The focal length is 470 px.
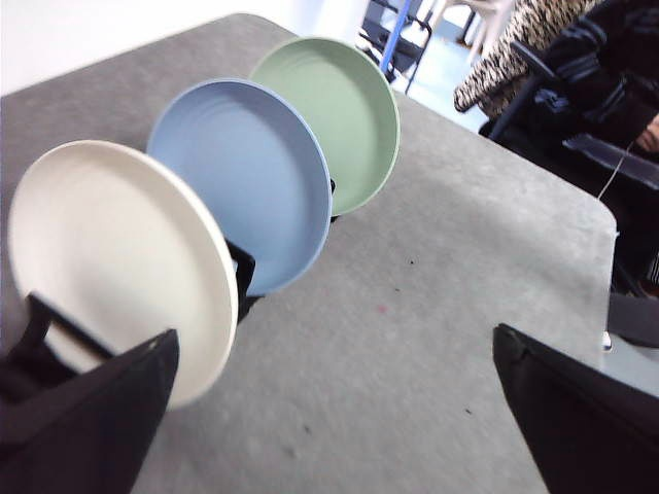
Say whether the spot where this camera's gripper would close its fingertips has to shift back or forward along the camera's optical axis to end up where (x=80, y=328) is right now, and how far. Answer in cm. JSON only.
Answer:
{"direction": "forward", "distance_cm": 21.9}

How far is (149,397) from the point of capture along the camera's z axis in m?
0.112

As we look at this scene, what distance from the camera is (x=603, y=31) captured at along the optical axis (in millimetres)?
1242

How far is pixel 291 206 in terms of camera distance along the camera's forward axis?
427 millimetres

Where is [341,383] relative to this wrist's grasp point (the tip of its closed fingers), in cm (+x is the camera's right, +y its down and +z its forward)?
(0.4, 10.4, 31.7)

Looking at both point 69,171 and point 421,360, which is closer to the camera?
point 69,171

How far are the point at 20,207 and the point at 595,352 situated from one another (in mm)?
607

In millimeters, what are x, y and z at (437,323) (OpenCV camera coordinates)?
(113, 86, 528)

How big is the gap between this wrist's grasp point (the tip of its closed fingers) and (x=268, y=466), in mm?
298

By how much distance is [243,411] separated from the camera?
1.340 ft

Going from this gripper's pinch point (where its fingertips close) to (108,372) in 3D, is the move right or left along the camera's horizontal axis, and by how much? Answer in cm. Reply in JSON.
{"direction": "left", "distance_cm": 5.0}

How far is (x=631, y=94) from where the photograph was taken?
51.10 inches

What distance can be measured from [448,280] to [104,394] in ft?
1.696

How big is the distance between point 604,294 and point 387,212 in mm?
313

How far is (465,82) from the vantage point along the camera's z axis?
1757 millimetres

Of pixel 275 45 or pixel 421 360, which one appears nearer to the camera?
pixel 421 360

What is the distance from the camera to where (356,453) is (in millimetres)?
408

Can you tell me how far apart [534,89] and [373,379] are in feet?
4.145

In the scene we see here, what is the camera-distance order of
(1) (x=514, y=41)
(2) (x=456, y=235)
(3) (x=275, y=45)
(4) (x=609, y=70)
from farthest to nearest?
(1) (x=514, y=41)
(4) (x=609, y=70)
(3) (x=275, y=45)
(2) (x=456, y=235)

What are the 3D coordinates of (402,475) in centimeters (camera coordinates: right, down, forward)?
(5.6, 19.7, 40.5)

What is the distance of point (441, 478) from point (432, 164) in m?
0.469

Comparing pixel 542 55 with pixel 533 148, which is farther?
pixel 533 148

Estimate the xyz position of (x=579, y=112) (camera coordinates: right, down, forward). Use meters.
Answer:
(0.723, -0.404, 1.406)

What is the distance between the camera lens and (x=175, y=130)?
0.461m

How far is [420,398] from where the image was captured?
46.0cm

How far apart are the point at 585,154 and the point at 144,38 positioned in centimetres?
129.2

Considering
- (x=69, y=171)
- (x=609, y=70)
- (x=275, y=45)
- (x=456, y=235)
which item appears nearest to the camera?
(x=69, y=171)
